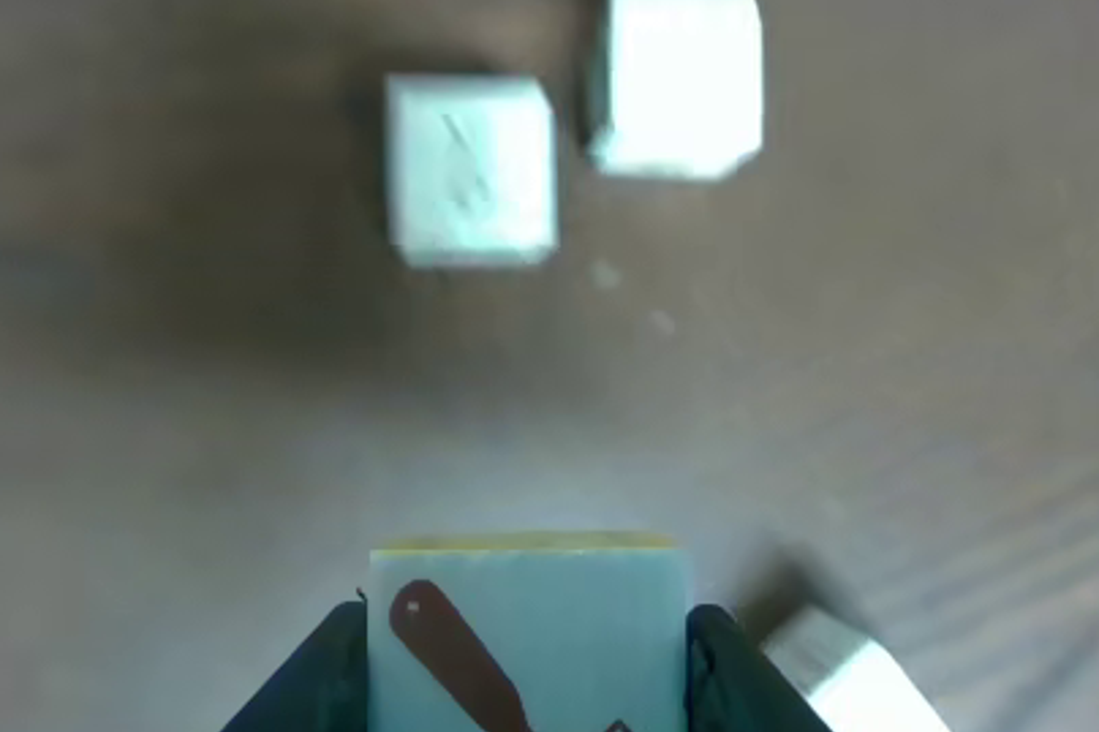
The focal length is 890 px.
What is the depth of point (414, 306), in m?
0.199
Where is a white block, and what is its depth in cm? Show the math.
Pixel: (469, 123)
Opposite edges: (390, 171), (553, 171)
Span in pixels = 553 - 390 = 163 px
Physical span ≈ 3.2 cm
Distance = focal length · physical span / span in pixels = 890 · 3.2 / 163 = 17.5 cm
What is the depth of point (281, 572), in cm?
19.2
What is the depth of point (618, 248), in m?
0.206
